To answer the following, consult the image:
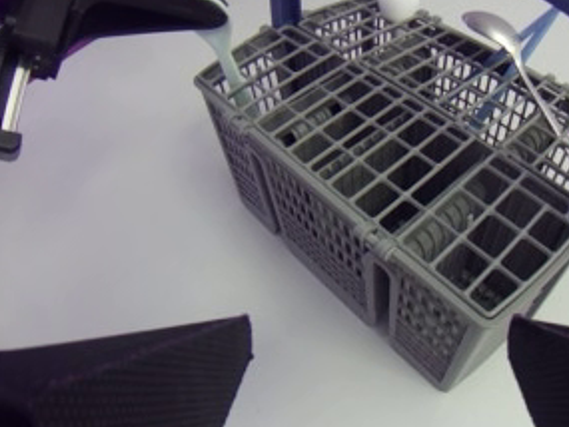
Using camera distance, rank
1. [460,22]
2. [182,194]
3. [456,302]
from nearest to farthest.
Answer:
[456,302], [182,194], [460,22]

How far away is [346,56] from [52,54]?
0.16 metres

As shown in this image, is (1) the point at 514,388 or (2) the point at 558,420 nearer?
(2) the point at 558,420

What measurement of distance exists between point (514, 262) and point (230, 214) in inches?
9.03

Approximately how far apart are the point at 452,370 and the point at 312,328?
101 mm

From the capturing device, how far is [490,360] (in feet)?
0.81

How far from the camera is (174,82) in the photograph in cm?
47.4

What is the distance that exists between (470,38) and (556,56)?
25.8 cm

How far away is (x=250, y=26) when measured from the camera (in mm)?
524

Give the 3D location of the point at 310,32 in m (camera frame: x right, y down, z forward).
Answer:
(0.013, -0.112, 0.268)

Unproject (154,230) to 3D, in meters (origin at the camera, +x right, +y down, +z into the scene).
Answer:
(-0.105, 0.013, 0.355)

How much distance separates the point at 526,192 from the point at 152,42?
0.51m

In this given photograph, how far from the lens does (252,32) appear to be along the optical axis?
51.4 cm

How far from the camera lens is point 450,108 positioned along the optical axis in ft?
0.69

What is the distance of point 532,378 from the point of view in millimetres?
80

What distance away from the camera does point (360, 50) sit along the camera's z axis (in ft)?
0.85

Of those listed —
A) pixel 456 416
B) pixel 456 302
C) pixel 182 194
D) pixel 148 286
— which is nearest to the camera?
pixel 456 302

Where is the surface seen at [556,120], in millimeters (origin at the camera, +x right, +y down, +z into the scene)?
(137, -49, 199)

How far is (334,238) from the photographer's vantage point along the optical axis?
22.7 cm

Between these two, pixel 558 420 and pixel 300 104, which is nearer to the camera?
pixel 558 420

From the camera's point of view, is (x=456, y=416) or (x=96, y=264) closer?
(x=456, y=416)

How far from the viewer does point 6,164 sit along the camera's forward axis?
453 millimetres

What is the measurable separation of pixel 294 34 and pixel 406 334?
190 millimetres
